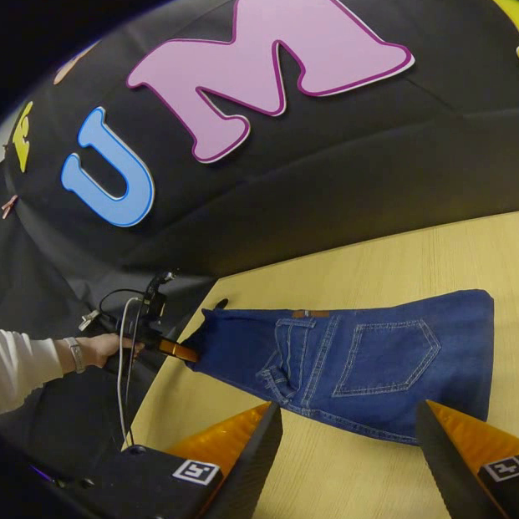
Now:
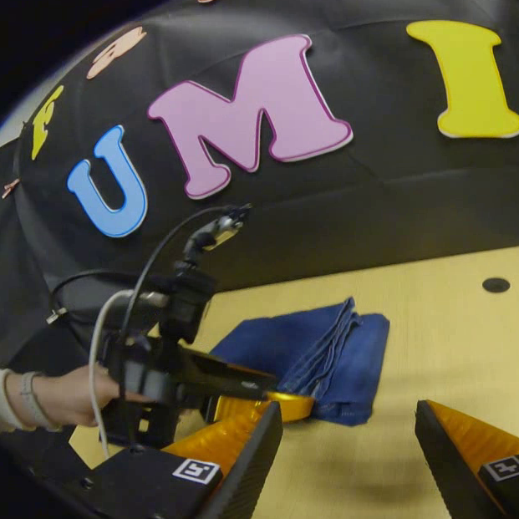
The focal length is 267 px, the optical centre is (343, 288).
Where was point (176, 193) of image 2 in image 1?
[184, 161]
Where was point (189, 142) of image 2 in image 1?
[186, 99]
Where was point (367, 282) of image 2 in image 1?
[444, 241]
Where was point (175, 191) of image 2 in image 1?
[183, 160]
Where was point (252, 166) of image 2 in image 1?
[278, 109]
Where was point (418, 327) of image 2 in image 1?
out of view
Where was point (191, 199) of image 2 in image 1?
[204, 164]
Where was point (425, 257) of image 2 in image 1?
[515, 212]
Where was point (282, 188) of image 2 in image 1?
[327, 131]
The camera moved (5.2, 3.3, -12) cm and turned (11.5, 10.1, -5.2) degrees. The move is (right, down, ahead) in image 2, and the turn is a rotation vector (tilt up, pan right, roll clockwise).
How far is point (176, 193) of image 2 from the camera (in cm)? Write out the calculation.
Same point in image 1: (184, 161)
Lens distortion: too large to triangulate
Depth by eye ≈ 45.7 cm
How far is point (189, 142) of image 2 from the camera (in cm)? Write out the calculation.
Same point in image 1: (186, 99)
Lens distortion: too large to triangulate
Depth by eye ≈ 37.6 cm
